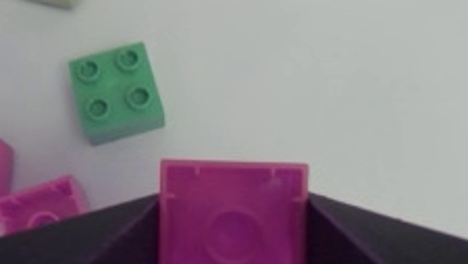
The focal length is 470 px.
Give your best guess for how wide the four-stud brick at [115, 88] is.

About 3.2cm.

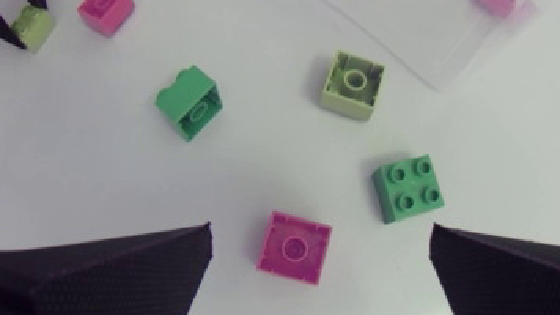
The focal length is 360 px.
Give your best guess for how wide the dark green brick at [409, 186] is.

About 3.4cm.

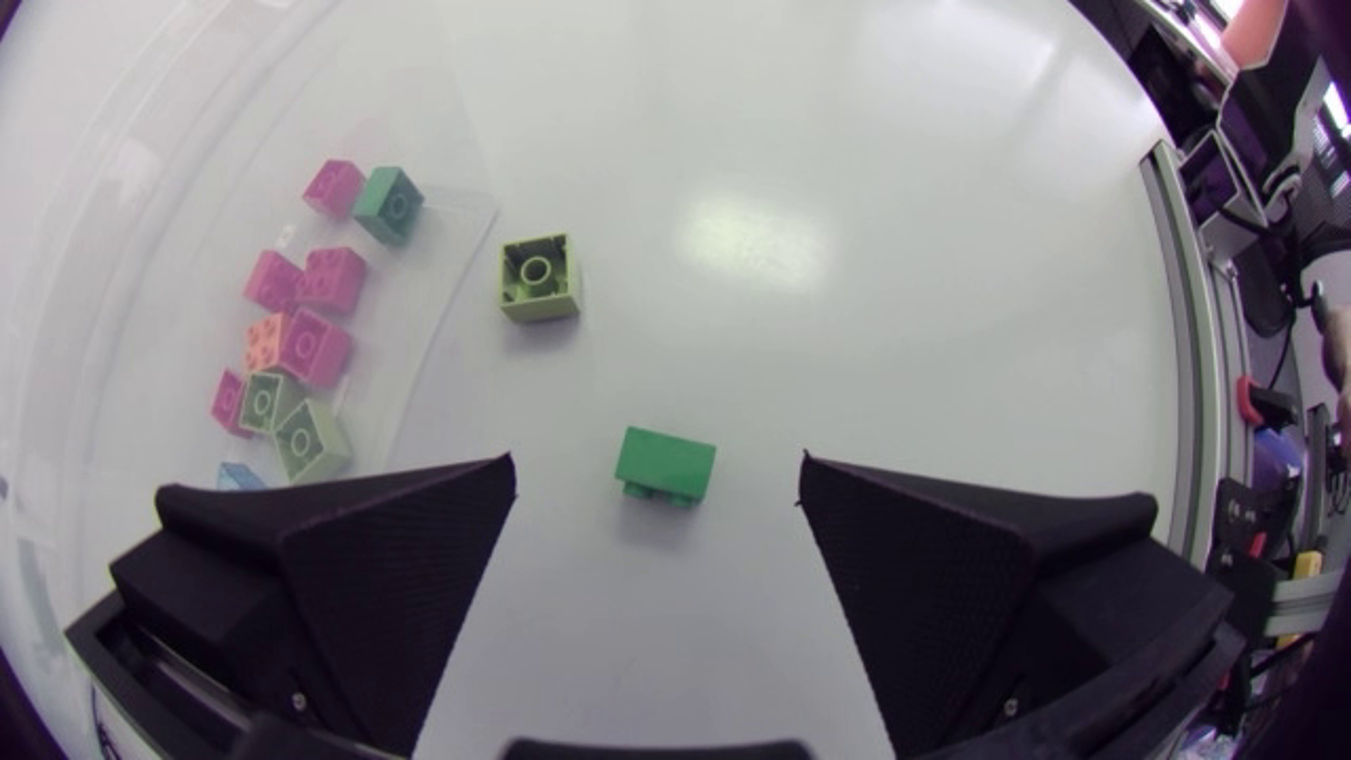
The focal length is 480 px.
Give your best guess for how wide the loose green brick is.

About 2.2cm.

